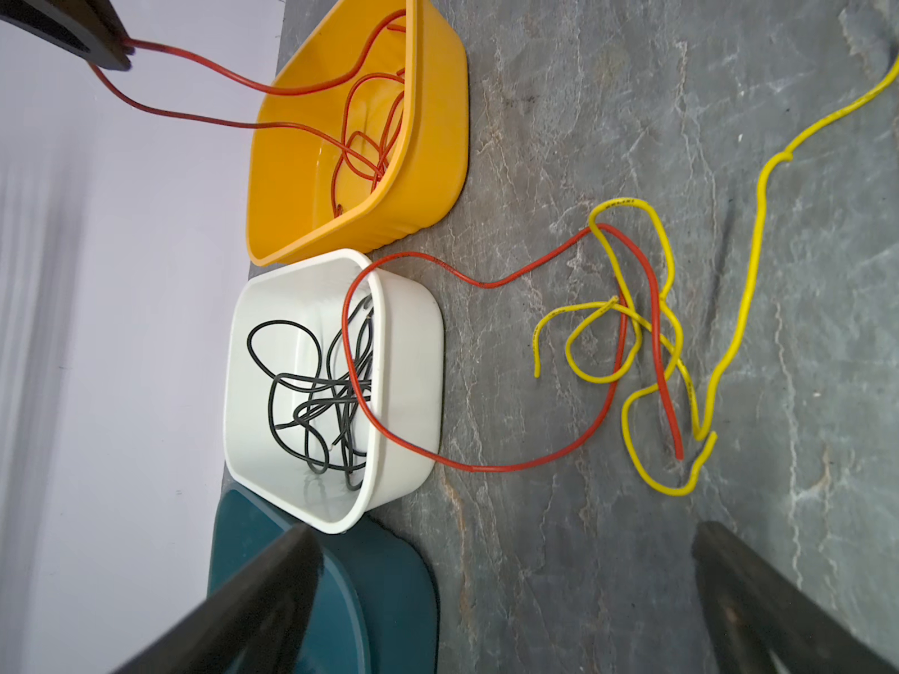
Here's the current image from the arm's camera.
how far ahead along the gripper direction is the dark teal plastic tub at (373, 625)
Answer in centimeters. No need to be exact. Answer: It's 6 cm.
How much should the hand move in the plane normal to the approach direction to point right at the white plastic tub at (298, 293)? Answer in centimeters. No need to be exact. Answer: Move 18 cm left and 4 cm down.
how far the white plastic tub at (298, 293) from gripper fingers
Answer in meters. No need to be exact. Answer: About 0.32 m.
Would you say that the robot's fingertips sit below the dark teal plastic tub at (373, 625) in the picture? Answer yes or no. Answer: No.
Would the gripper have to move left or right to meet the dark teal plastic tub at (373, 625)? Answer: Left, as far as I can tell.
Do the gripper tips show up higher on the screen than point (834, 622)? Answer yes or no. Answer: Yes.
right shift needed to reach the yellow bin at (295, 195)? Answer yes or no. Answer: no
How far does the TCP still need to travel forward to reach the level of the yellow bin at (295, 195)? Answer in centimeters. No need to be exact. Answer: The yellow bin at (295, 195): 35 cm.
